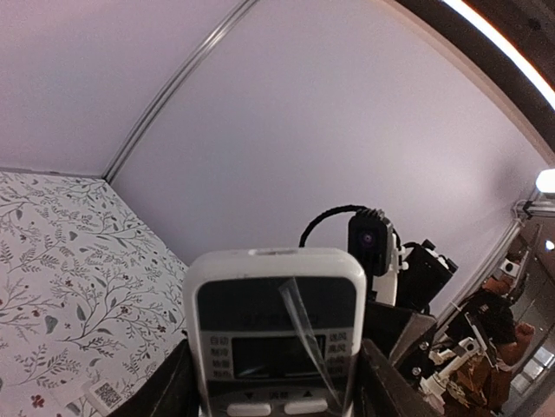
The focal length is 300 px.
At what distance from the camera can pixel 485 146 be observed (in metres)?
0.680

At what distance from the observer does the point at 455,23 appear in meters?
1.696

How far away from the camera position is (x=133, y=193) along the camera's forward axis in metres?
0.823

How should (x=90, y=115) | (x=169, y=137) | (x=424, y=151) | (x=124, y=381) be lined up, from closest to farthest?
(x=124, y=381) → (x=90, y=115) → (x=424, y=151) → (x=169, y=137)

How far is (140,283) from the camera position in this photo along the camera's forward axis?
0.536 metres

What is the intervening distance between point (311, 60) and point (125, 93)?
1.666ft

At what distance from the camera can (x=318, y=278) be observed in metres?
0.081

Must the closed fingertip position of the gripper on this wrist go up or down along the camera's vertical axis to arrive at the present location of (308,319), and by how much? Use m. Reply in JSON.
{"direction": "up", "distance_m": 0.019}

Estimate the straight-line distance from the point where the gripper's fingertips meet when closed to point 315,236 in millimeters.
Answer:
668

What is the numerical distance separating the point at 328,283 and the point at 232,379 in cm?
4.1

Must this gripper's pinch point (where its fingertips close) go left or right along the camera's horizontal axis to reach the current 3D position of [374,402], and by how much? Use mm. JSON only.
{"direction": "right", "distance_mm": 27}

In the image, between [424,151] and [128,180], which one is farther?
[128,180]

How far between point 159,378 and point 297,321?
4.3 cm

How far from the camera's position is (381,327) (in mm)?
200

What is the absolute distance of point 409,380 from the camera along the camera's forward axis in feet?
0.584

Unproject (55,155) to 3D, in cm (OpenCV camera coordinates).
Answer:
(-53.6, -11.9, 58.1)

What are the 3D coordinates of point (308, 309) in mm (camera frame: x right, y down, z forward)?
(9, 30, 81)

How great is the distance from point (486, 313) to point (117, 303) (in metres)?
0.886

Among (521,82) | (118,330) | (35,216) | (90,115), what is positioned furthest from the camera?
(521,82)

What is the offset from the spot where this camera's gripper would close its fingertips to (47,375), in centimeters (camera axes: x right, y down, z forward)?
(-26.6, 14.8, 14.0)

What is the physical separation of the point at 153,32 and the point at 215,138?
331 millimetres

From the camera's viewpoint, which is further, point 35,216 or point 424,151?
point 424,151

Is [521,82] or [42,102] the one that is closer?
[42,102]

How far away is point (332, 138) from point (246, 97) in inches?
10.20

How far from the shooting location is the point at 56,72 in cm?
43.6

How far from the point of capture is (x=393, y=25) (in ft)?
2.338

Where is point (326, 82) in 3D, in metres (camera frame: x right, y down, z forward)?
(0.138, -0.327, 0.744)
